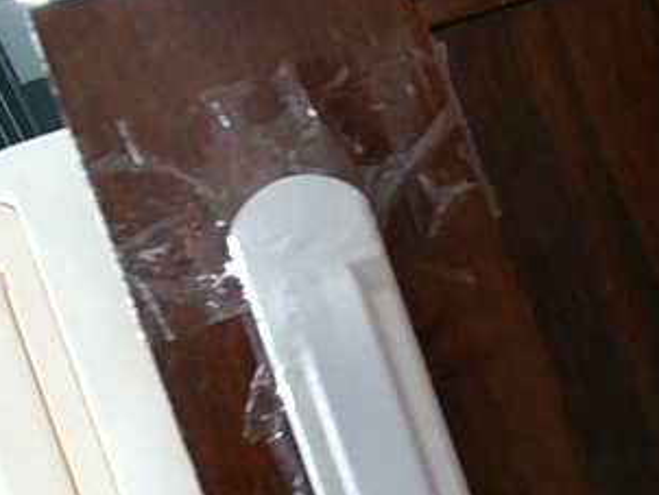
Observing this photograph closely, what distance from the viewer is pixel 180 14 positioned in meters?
0.19

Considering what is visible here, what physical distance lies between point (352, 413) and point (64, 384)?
15.6cm

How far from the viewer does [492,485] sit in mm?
186

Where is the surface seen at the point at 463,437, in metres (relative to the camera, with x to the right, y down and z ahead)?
(0.030, 0.043, 0.187)

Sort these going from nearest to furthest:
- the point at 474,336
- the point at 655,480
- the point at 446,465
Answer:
the point at 446,465, the point at 474,336, the point at 655,480

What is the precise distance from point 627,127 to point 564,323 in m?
0.07

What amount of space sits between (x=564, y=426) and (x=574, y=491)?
0.052 ft

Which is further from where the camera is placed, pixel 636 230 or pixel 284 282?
pixel 636 230

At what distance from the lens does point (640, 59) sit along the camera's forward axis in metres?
0.29

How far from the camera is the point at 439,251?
18.9cm

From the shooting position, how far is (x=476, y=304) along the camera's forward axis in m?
0.19

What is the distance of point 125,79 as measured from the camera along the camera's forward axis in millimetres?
191

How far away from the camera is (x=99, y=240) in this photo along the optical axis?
0.29 m

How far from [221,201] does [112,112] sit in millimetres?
29

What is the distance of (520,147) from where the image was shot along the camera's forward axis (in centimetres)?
28.5

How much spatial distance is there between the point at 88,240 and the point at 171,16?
0.378 ft

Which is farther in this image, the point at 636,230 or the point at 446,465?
the point at 636,230

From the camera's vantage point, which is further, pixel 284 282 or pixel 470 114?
pixel 470 114

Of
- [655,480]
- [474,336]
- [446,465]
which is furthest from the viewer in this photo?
[655,480]

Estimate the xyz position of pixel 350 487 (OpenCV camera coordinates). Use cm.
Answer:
(0.4, 4.4, 15.5)

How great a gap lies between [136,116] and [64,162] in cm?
11.0

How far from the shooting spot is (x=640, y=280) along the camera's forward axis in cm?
27.9

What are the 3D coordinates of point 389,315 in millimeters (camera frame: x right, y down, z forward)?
(11, 13, 158)
